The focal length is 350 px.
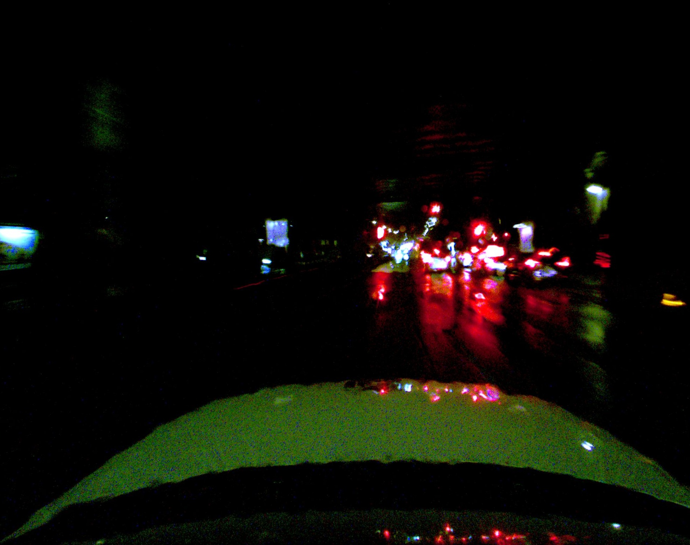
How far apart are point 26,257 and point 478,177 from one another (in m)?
27.8

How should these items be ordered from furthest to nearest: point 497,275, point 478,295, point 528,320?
point 497,275 > point 478,295 > point 528,320

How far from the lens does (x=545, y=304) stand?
943 centimetres

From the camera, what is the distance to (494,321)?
23.6 ft

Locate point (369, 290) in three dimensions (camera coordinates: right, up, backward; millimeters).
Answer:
(1093, -704, -13669)

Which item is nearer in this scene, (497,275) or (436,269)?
(497,275)

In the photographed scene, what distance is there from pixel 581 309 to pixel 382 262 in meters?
28.6

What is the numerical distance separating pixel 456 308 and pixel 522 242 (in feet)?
85.4

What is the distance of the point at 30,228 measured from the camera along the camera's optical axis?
77.7 feet

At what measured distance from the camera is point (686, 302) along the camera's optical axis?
16.6ft

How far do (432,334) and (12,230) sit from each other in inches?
1076

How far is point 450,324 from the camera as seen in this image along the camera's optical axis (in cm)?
710

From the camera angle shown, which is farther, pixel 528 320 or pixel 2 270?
pixel 2 270

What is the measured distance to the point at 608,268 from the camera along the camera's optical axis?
6897mm

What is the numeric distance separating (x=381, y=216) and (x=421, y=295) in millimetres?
30967

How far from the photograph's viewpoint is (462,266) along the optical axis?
2687cm

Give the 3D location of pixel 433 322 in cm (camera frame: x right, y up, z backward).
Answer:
(199, -105, -743)

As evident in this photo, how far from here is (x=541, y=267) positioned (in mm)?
13816

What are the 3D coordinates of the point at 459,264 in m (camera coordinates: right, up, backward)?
(9.33, 0.57, -26.84)

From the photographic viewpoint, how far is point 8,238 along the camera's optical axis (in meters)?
22.6

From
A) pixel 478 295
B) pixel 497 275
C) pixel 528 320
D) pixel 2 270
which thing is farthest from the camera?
pixel 2 270

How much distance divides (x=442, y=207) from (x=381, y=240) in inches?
480

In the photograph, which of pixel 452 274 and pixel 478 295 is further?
pixel 452 274
